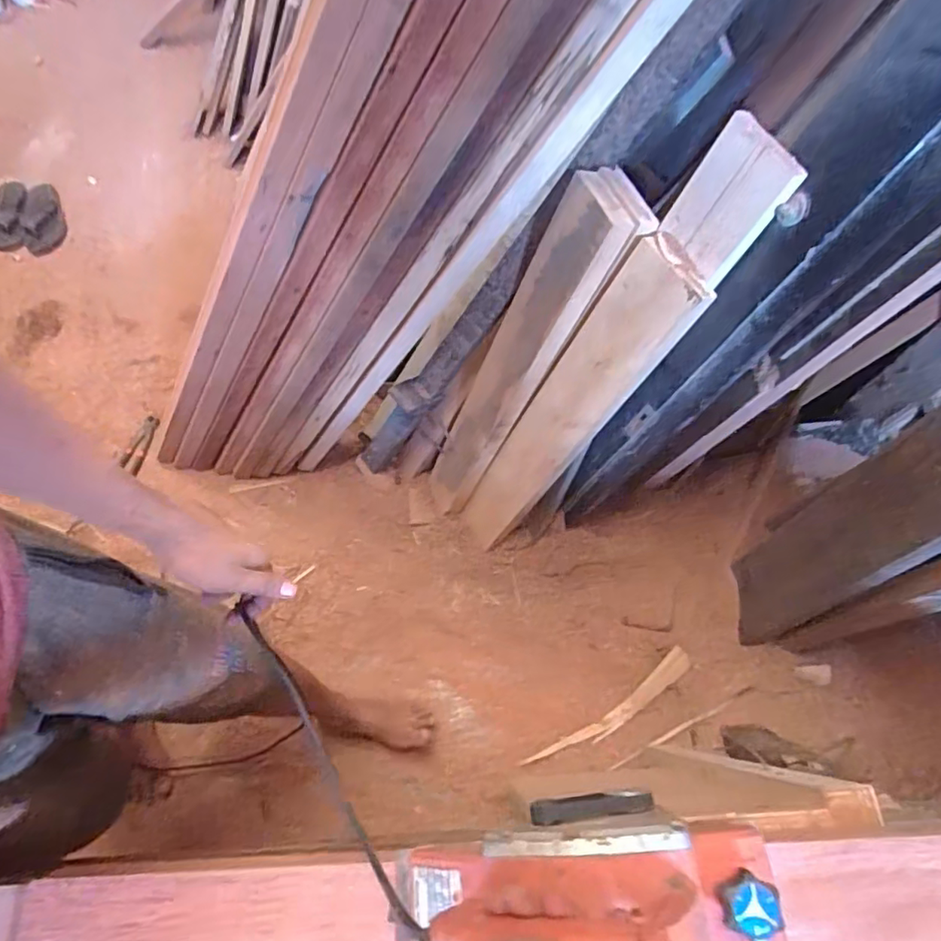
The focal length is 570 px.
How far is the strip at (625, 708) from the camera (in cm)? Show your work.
Edge pixels: (525, 765), (681, 648)
Real span ≈ 38.2 cm
Span in pixels = sqrt((681 - 525)^2 + (765 - 648)^2) = 195 px
Distance from the camera = focal length * real span / span in pixels = 570 * 38.2 / 195 = 111.7 cm
